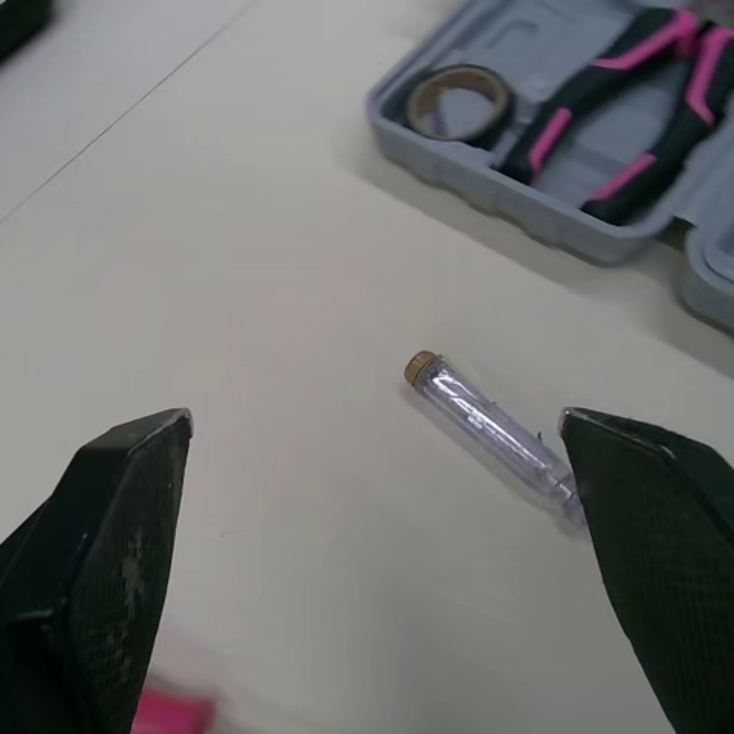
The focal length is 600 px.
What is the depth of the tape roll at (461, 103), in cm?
24.1
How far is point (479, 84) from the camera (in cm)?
23.8
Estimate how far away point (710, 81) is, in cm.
21.0
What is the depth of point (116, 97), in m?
0.325
